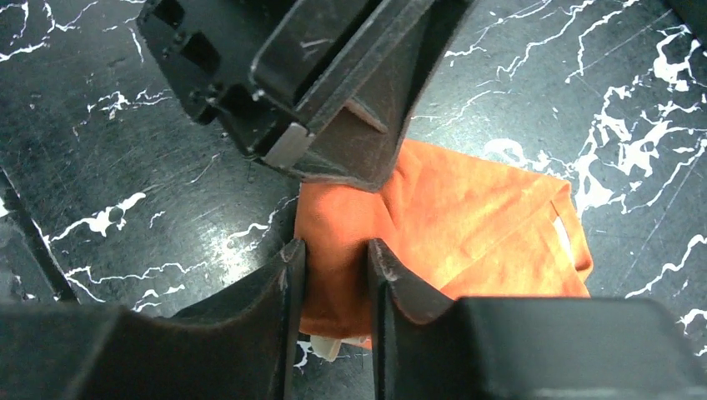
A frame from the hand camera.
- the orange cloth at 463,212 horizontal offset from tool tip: right by 2.3 inches
